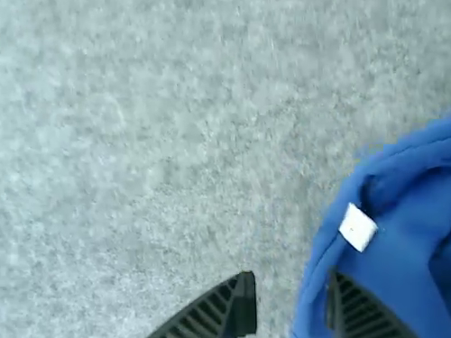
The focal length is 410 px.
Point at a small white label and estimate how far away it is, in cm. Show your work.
Location: (356, 227)
Endpoints: (344, 217), (370, 239)
Apparent size = sqrt((370 - 344)^2 + (239 - 217)^2) = 34 px
True size: about 1.2 cm
Depth = focal length * true size / apparent size = 410 * 1.2 / 34 = 14.5 cm
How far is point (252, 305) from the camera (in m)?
0.120
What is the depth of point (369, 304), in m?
0.108
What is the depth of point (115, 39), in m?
0.215
